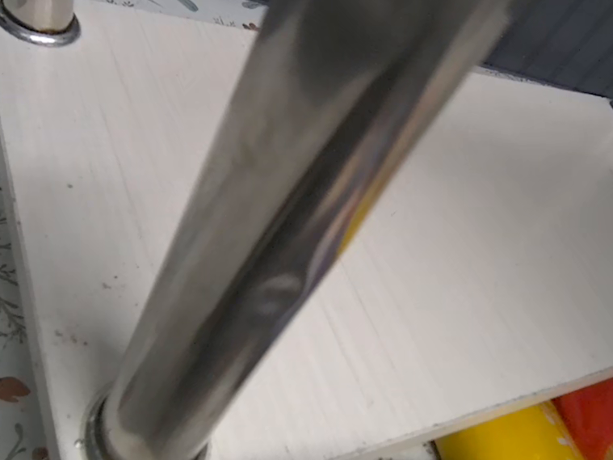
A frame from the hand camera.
I need to know: is the spot at (400, 259) nearer the camera than the spot at (64, 118) is?
no
what is distance of the spot at (430, 321) to the camera
Tell me briefly.
0.204 m, roughly.
depth from camera for the spot at (452, 207)
Tell me briefly.
Approximately 0.262 m.
Report the depth value at the spot at (0, 433). Tell me briefly.
Roughly 0.169 m from the viewpoint.
